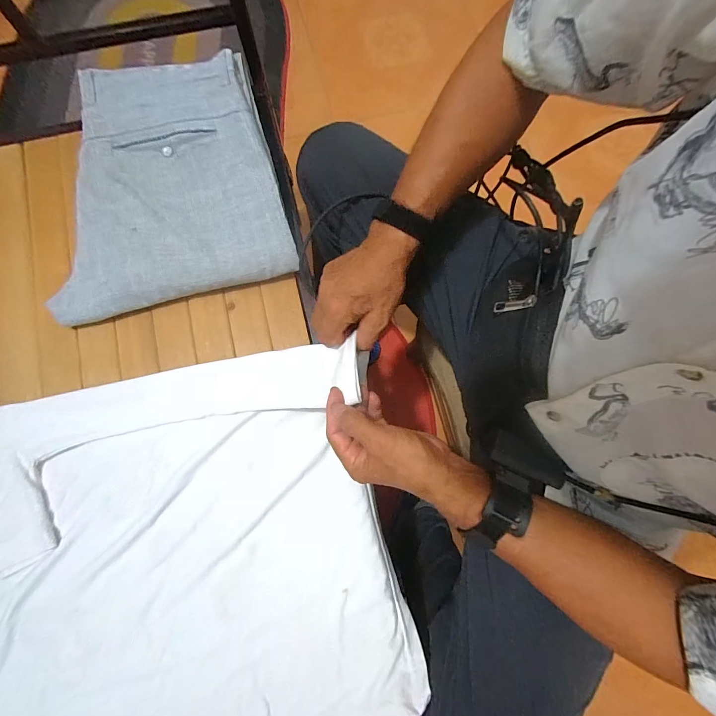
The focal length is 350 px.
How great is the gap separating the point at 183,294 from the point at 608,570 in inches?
20.50

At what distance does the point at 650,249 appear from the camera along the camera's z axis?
18.0 cm

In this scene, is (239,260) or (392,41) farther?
(392,41)

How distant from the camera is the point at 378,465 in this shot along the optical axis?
32.2 cm

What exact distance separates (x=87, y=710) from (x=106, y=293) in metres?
0.467

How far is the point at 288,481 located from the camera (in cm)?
41.9

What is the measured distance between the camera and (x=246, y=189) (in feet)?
1.480

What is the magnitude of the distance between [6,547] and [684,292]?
26.44 inches

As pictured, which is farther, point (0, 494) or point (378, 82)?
point (378, 82)

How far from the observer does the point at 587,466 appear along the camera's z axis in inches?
11.81

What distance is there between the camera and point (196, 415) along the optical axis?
17.03 inches

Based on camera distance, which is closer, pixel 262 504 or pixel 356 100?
pixel 262 504

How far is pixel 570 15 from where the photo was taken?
0.767 feet

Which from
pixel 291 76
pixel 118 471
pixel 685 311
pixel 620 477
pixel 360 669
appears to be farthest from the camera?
pixel 291 76

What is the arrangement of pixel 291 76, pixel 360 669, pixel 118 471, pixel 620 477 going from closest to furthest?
pixel 620 477 < pixel 360 669 < pixel 118 471 < pixel 291 76

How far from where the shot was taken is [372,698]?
1.229 feet

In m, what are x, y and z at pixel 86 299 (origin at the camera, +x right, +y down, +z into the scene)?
(-0.343, -0.074, 0.439)

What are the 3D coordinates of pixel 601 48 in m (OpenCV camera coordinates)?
(0.154, -0.196, 0.219)

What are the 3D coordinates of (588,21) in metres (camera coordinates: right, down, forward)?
(0.149, -0.219, 0.225)

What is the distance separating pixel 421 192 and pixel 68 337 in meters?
0.487

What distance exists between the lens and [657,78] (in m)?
0.193

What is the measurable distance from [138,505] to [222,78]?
21.32 inches

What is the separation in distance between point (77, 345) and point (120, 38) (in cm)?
40.4
